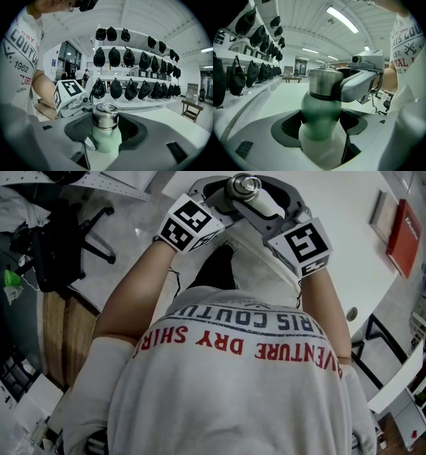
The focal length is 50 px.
Prompt: Give the depth of pixel 93,55 relative to the camera. Give it in centimetres.
Response: Around 587.6 cm.

Prompt: Is pixel 104,127 less than 20 cm out from the lens? Reply YES or NO.
Response: YES.

Prompt: What's the depth of the steel lid at 105,117 in this frame in centimetres?
Response: Around 8.8 cm.

Prompt: From where this photo was taken, how far away is pixel 83,125 in centimetres?
Response: Around 7.2 cm.

Prompt: Is pixel 92,114 set back farther from the camera than pixel 120,63? Reply YES or NO.
Response: NO.

Prompt: Length of the straight line joining pixel 93,55 and the steel lid at 105,117 in centimetres?
Response: Around 742.0 cm.

Prompt: What is the distance between the camera and pixel 134,43 in centimetres?
Response: Around 81.7 cm.

Prompt: Depth estimate for pixel 133,122, please. Give it in centimetres.
Response: Around 6.3 cm.

